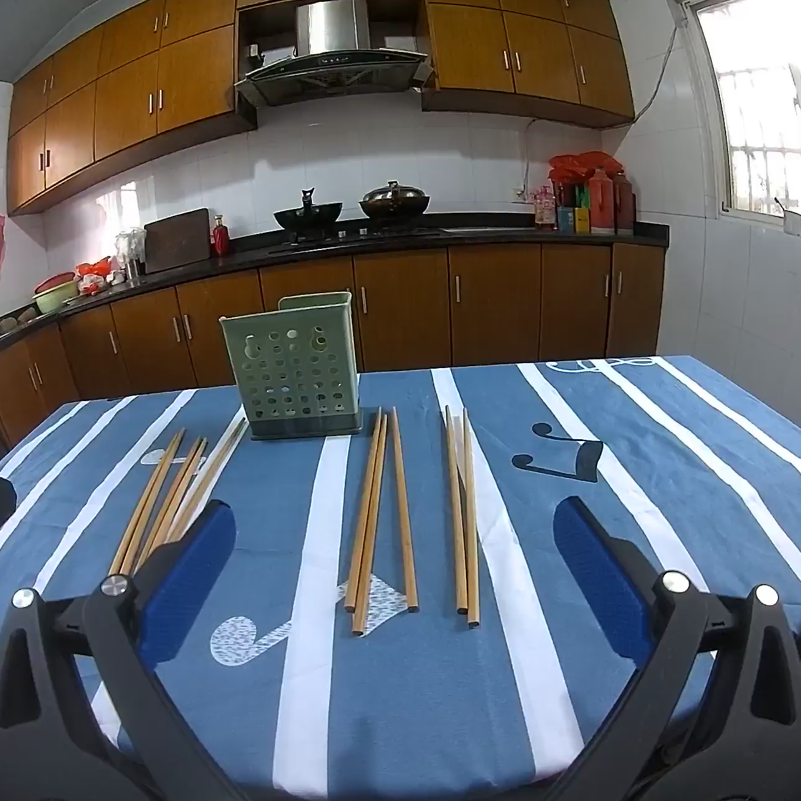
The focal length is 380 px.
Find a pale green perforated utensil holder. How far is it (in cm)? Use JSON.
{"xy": [292, 357], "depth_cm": 37.3}
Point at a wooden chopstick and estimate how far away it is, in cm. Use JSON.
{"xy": [396, 436], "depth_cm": 39.3}
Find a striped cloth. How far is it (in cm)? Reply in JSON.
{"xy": [437, 712], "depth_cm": 15.0}
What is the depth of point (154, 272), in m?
1.714
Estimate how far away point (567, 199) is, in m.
1.771
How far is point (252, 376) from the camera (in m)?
0.381
